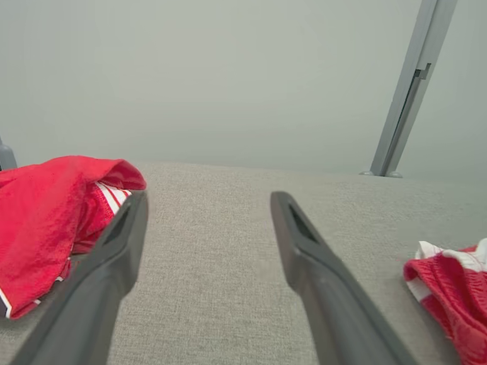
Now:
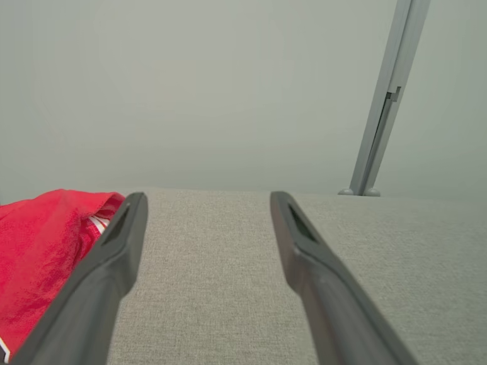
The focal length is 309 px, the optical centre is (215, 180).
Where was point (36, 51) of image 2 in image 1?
[53, 23]
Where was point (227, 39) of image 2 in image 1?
[246, 11]
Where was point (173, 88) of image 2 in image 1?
[189, 62]
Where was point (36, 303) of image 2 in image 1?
[39, 262]
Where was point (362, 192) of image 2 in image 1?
[384, 173]
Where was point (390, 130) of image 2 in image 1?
[416, 110]
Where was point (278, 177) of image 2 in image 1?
[295, 156]
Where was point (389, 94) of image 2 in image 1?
[417, 71]
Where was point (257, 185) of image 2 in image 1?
[273, 164]
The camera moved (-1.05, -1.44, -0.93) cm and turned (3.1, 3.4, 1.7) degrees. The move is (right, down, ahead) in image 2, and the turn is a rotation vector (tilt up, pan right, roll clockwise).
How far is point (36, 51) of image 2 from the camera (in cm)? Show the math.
In image 1: (53, 23)
Lens distortion: small
Corrected for the turn = (53, 23) rotated by (-3.1, -3.4, -1.7) degrees = (29, 44)
Shift in x = 29 - 36 = -7 px, too small to triangulate
Depth by eye ~ 66.7 cm
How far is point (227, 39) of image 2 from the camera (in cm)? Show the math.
In image 1: (246, 11)
Lens distortion: small
Corrected for the turn = (246, 11) rotated by (-3.1, -3.4, -1.7) degrees = (222, 32)
Shift in y = 32 - 39 = -7 px, too small to triangulate
Depth by eye ~ 65.4 cm
